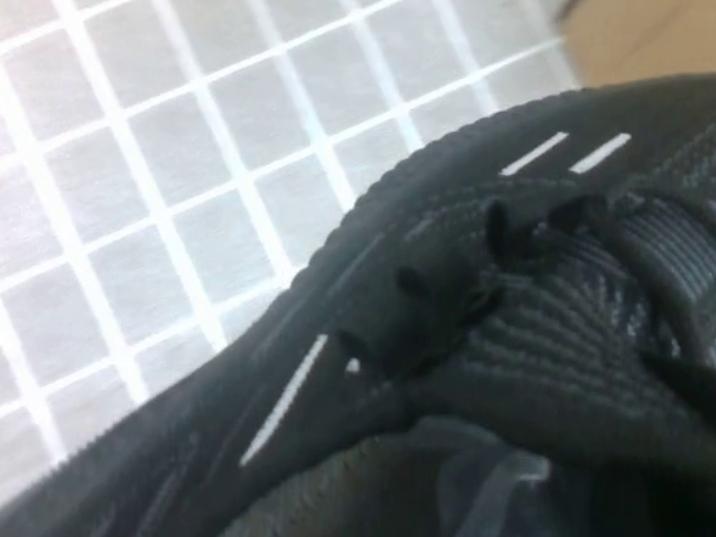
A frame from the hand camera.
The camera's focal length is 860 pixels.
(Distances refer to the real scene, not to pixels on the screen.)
Give an estimate of the distance between the spot at (468, 103) and the spot at (59, 301).
Roughly 8.0 inches.
Tell me the distance from the viewpoint to the spot at (321, 206).
Roughly 15.3 inches.
Looking at this photo, what's the depth of the spot at (629, 36)?
Roughly 13.6 inches.
The spot at (468, 103) — depth?
Roughly 15.9 inches.
Report the depth value at the spot at (152, 66).
Roughly 15.2 inches.
